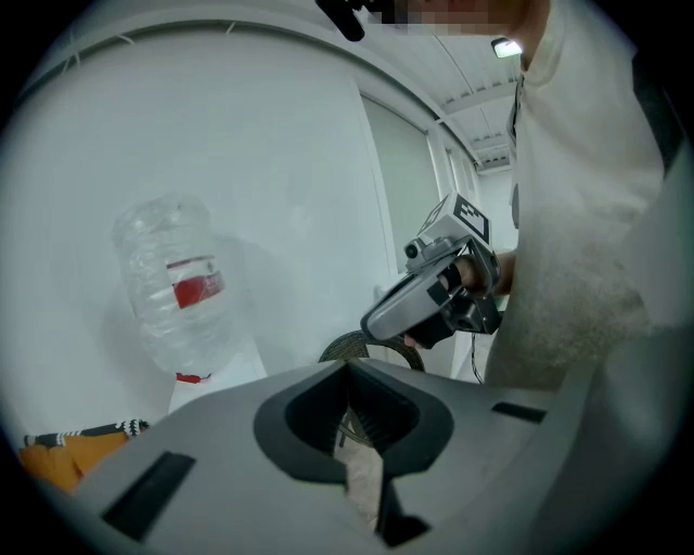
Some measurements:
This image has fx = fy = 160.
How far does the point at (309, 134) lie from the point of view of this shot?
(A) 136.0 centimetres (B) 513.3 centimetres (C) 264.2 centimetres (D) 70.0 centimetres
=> D
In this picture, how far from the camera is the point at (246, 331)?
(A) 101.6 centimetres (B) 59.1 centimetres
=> B
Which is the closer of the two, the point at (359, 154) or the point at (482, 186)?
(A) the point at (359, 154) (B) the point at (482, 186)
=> A
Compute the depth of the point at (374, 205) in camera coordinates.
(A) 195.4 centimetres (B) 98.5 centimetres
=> B
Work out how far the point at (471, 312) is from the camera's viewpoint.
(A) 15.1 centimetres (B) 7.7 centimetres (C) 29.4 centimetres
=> A
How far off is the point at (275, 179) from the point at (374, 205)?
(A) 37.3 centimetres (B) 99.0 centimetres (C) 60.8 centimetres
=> C
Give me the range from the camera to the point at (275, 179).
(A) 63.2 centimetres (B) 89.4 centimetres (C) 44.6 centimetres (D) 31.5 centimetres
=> A
